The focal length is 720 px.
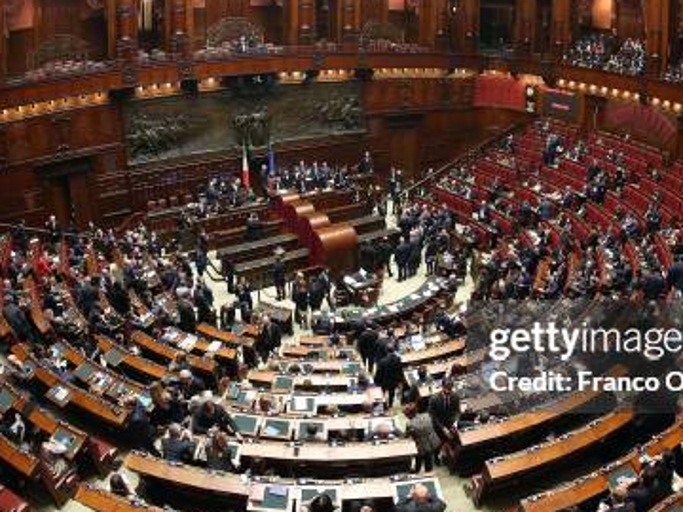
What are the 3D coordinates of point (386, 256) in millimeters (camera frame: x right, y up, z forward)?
(991, -14, 15819)

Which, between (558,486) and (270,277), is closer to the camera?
(558,486)

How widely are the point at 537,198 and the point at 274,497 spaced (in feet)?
41.1

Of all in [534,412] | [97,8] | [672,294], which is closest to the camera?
[534,412]

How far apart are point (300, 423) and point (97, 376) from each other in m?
2.82

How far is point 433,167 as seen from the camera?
76.3 feet

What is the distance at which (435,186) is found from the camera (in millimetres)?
19916

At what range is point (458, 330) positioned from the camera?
11273 millimetres

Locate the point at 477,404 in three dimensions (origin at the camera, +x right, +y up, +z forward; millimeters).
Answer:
(1610, -1760, 8510)

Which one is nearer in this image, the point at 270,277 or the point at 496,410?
the point at 496,410

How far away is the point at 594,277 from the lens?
1179cm

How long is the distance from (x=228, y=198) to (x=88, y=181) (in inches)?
140

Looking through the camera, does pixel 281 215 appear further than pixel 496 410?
Yes

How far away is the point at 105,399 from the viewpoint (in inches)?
340

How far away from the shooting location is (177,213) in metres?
18.3

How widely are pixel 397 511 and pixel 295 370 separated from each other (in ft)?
12.5

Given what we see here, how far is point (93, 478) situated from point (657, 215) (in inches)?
450

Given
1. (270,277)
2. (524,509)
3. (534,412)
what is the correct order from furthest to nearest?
(270,277)
(534,412)
(524,509)

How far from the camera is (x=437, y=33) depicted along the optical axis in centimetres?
2259

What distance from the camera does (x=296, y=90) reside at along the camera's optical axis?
67.9 ft

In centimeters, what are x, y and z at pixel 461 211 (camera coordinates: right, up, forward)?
(312, 116, 1837)

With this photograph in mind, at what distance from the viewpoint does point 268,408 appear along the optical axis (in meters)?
8.41

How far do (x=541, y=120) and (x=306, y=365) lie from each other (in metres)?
15.0
